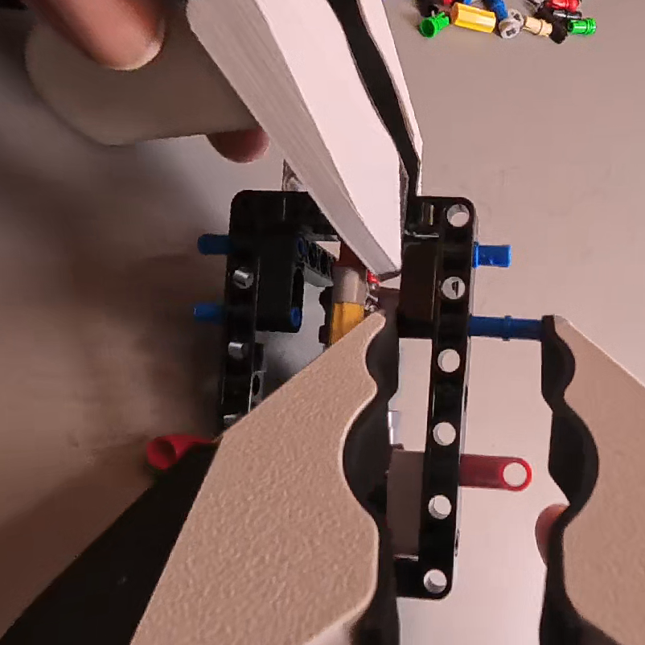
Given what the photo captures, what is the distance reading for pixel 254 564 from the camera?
78 mm

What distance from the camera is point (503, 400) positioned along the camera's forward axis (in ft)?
0.649

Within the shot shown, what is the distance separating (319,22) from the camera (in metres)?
0.121

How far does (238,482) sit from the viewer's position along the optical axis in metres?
0.091

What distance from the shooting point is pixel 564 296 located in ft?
0.721

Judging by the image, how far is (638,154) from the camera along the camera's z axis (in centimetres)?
25.7
